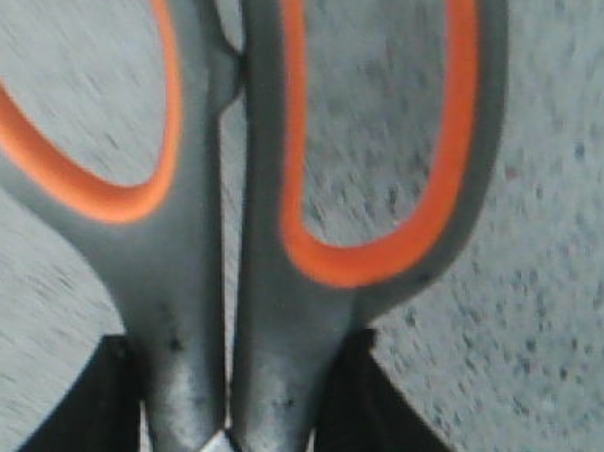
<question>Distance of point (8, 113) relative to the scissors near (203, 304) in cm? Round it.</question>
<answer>3cm</answer>
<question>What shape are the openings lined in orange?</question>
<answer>Rounded, elongated loops</answer>
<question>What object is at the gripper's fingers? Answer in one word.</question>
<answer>Scissors</answer>
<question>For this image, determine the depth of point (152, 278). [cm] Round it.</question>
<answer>10cm</answer>
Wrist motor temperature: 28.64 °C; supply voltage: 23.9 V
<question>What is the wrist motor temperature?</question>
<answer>The wrist motor temperature is 28.64 °C.</answer>
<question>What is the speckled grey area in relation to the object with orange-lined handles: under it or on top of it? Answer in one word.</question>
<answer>Under</answer>
